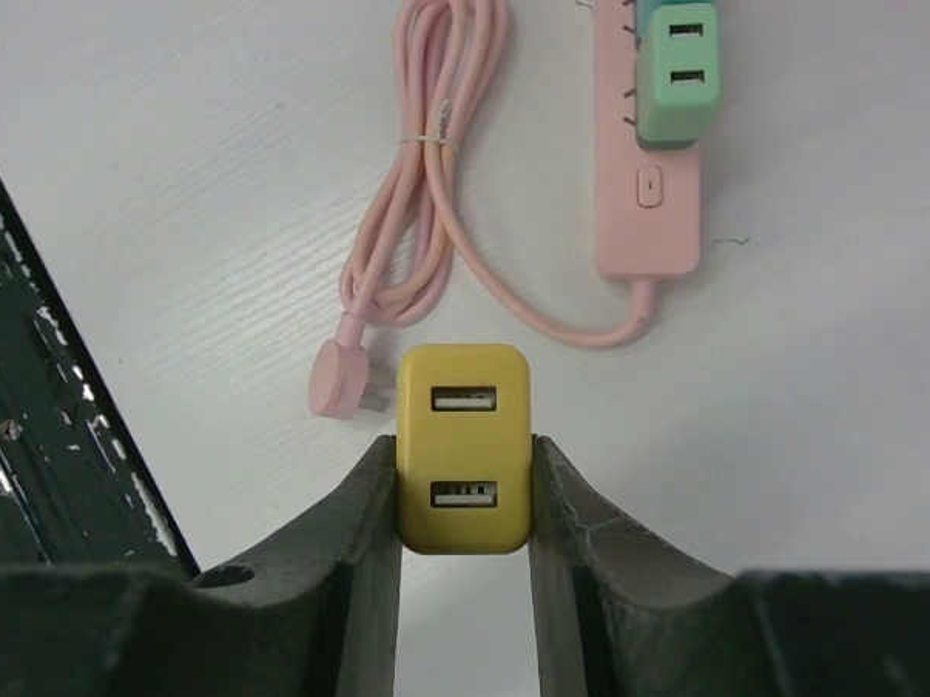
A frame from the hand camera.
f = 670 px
Operator: How far does the yellow plug at (465, 381) lie from the point of view of this shot? [inches]
Robot: 4.9
Operator: real length of the yellow plug at (465, 381)? [inches]
Robot: 1.5
Operator: If I'm looking through this camera, how far away is the end green plug at (679, 62)? [inches]
Robot: 9.7
Operator: What is the distance between the end green plug at (679, 62) and the pink power strip at (646, 181), measured point to point? [inches]
Robot: 2.1
